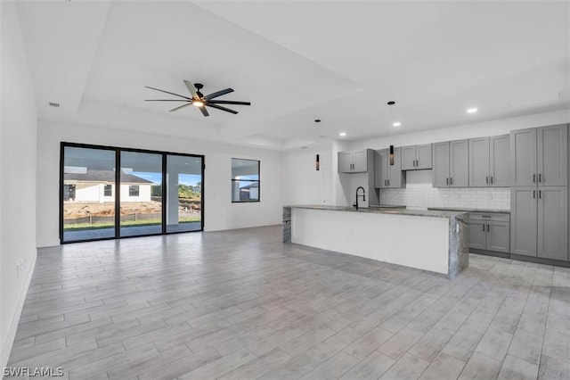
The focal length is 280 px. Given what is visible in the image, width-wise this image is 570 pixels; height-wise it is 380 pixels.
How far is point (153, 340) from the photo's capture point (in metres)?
2.35

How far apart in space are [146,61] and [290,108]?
2.51m

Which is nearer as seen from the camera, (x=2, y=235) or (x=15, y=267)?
(x=2, y=235)

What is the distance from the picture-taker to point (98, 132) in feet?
22.6

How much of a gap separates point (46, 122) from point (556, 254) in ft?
33.9

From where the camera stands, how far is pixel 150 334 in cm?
245

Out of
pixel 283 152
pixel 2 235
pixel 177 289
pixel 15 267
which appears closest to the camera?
pixel 2 235

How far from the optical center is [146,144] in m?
7.58

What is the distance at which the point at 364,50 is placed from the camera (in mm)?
3090

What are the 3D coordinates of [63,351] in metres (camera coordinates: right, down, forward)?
(-1.72, 1.25, 2.19)

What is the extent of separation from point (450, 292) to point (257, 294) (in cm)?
239

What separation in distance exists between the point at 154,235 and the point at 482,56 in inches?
302

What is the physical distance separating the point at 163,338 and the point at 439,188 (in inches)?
259

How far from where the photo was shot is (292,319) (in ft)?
8.96

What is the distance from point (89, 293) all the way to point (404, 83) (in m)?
4.93

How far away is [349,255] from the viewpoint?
5430 mm

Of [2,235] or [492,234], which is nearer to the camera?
[2,235]

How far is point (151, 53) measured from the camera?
3846 millimetres

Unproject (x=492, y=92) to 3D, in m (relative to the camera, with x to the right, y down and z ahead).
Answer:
(3.21, -1.51, 4.36)

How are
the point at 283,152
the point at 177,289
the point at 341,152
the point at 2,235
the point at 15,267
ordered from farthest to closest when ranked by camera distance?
the point at 283,152, the point at 341,152, the point at 177,289, the point at 15,267, the point at 2,235

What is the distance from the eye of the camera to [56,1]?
2365 millimetres

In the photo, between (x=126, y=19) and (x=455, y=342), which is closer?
(x=455, y=342)

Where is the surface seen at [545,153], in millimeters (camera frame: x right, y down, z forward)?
(4577, -634, 4945)
